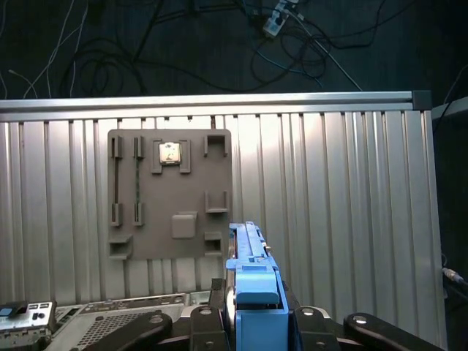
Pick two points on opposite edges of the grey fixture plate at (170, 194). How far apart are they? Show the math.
Real size: about 21.4 cm
Opposite edges: (170, 130), (170, 257)
Apparent size = 257 - 130 = 127 px
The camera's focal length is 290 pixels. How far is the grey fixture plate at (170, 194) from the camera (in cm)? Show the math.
Depth = focal length * real size / apparent size = 290 * 21.4 / 127 = 48.9 cm
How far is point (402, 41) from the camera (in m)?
1.45
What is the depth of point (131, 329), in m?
0.10
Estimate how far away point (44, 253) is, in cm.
47.2
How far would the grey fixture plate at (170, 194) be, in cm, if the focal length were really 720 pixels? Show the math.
Depth = focal length * real size / apparent size = 720 * 21.4 / 127 = 121.3 cm
